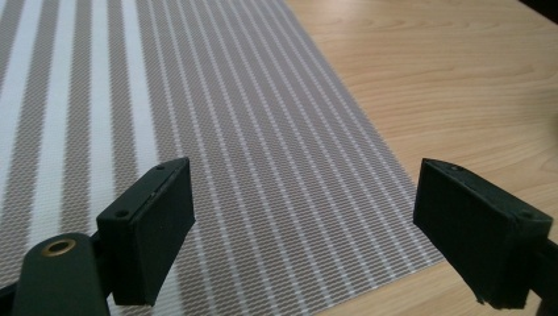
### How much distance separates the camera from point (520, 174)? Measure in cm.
~21.7 cm

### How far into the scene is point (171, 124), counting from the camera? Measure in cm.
~17.7 cm

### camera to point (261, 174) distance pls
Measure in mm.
~167 mm

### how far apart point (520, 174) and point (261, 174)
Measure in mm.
~202 mm

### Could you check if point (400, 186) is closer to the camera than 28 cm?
yes

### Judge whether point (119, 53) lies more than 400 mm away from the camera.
no

